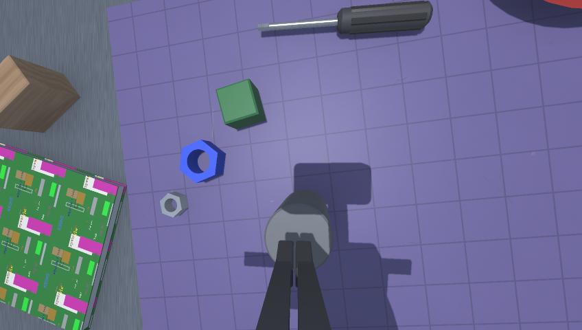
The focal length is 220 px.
<question>Which is nearer to the camera, would you say: the block at <240, 104> or the cylinder at <301, 226>?</question>
<answer>The cylinder</answer>
<question>Which is nearer to the camera, would you say: the book at <54, 236> or the screwdriver at <368, 18>?</question>
<answer>The screwdriver</answer>
<question>Which is nearer to the camera, would you say: the surface at <91, 128> or the surface at <568, 161>?</question>
<answer>The surface at <568, 161></answer>
<question>Next, the distance between the book at <54, 236> and the nut at <193, 164>.</question>
<answer>About 15.7 centimeters</answer>
<question>Estimate depth: the nut at <193, 164>.</question>
<answer>About 19.4 centimeters</answer>
<question>Using depth, how far is the screwdriver at <368, 18> from the surface at <568, 161>?</question>
<answer>About 18.8 centimeters</answer>
